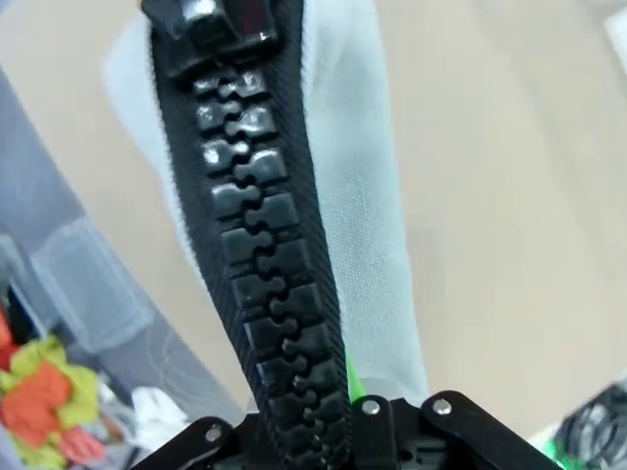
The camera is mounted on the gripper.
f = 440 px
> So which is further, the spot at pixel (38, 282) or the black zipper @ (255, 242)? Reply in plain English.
Checking the spot at pixel (38, 282) against the black zipper @ (255, 242), the farther from the camera turns out to be the spot at pixel (38, 282).
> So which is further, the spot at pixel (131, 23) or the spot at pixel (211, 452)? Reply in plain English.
Checking the spot at pixel (131, 23) against the spot at pixel (211, 452), the farther from the camera turns out to be the spot at pixel (131, 23).
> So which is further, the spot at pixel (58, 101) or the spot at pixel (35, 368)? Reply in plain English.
Checking the spot at pixel (58, 101) against the spot at pixel (35, 368), the farther from the camera turns out to be the spot at pixel (35, 368).
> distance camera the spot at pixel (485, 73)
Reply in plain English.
In this image, the depth of the spot at pixel (485, 73) is roughly 29 centimeters.
